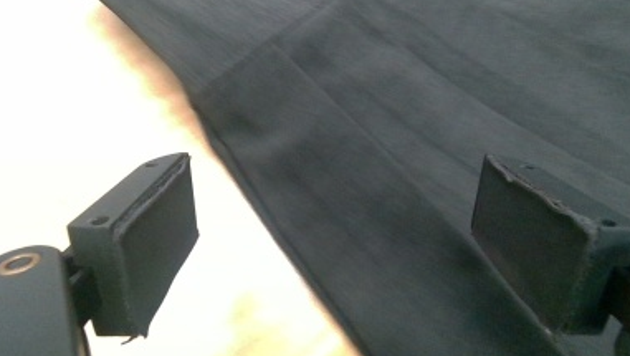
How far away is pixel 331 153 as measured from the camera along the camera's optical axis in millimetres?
173

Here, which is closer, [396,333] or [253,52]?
[396,333]

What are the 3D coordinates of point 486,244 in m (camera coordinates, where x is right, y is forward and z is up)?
(0.047, 0.097, -0.018)

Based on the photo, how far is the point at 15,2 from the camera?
206mm

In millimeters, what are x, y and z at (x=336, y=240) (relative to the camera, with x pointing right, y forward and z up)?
(9, 157, -27)

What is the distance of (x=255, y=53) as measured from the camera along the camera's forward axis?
0.196m

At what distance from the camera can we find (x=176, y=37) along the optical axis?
0.649ft

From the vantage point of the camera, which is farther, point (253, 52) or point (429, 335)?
point (253, 52)

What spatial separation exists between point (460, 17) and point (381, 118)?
3.52 inches

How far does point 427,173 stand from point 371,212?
3.4 centimetres

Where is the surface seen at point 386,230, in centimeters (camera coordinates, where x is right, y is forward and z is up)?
(3.1, 15.8, -2.3)

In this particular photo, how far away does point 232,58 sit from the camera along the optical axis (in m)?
0.194

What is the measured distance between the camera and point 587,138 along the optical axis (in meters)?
0.176

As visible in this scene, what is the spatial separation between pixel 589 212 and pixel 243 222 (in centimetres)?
12.2

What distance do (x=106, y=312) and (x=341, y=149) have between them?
0.402 feet

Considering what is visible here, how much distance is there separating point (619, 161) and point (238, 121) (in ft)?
0.603

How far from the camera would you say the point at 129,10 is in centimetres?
20.1

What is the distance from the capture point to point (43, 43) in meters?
0.194

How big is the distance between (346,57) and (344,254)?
112 millimetres

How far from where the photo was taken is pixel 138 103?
0.588 feet
